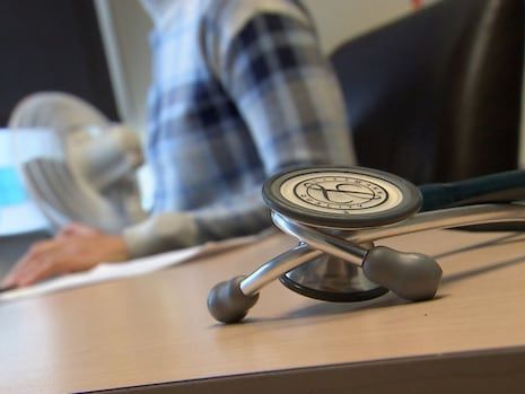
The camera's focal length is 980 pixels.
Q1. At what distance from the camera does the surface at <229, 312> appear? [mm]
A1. That's 272 millimeters.

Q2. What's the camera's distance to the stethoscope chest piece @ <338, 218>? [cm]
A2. About 25.1 centimeters from the camera.

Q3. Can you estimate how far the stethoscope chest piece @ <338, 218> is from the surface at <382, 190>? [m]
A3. Around 0.020 meters, point to point.

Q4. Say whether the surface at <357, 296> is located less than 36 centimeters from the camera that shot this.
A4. yes

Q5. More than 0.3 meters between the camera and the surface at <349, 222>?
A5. no

